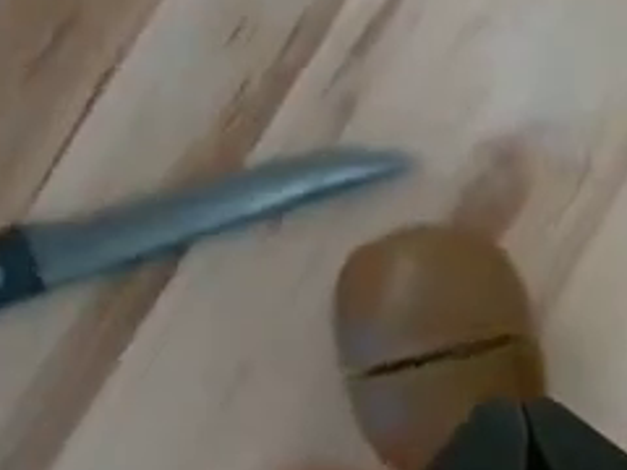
- What's the spatial distance between the brown kiwi near 434,343 and point 273,259?
- Around 3 in.
- Taking 5.8 in as the threshold, is point 406,275 beyond it from the camera? (yes/no)
- Yes.
- Point 286,3: how much farther than the brown kiwi near 434,343?
- Around 2 in.
- Could you estimate how far point 455,259 is from the camera?
- Around 8 in.
- Estimate the distance from the camera to point 84,254.
- Around 10 in.
- Estimate depth: point 84,108.
- Around 10 in.
- Point 495,372 — depth?
- Around 8 in.
